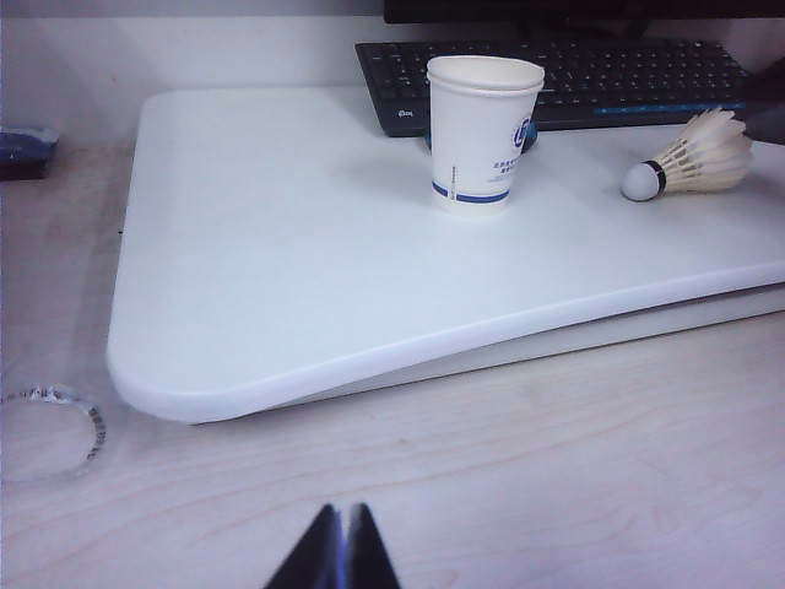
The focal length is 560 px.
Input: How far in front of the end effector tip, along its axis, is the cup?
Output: 284 mm.
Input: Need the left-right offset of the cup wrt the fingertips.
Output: Right 55 mm.
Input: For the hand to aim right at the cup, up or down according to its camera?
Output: Up.
